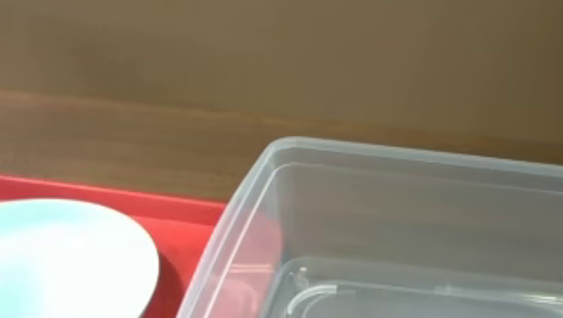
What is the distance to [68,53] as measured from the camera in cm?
64.5

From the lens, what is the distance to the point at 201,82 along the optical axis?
0.632 meters

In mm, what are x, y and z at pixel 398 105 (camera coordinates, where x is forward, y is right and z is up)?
(601, 127, 57)

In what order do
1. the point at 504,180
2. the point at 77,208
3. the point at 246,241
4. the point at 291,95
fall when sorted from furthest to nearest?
1. the point at 291,95
2. the point at 77,208
3. the point at 504,180
4. the point at 246,241

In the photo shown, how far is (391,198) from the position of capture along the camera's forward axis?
1.130ft

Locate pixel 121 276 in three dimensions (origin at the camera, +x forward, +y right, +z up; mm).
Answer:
(377, -98, -74)

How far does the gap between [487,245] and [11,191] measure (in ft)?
1.173

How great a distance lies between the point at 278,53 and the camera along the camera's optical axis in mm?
600

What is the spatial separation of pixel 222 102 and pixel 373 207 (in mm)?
325

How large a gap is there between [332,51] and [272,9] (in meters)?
0.073

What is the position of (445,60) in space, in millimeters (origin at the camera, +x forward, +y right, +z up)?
(568, 170, 102)

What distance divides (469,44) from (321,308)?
1.087ft

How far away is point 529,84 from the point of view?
1.845ft

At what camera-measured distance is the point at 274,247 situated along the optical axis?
35.3 centimetres

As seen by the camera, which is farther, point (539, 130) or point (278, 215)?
point (539, 130)

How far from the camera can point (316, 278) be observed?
380 millimetres

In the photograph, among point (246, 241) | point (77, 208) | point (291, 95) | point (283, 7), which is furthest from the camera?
point (291, 95)

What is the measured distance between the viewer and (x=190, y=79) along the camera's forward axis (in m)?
0.633

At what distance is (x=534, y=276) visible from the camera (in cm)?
35.2

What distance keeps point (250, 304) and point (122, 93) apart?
410mm

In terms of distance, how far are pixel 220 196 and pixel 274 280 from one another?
13.4 cm

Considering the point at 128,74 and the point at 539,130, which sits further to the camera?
the point at 128,74
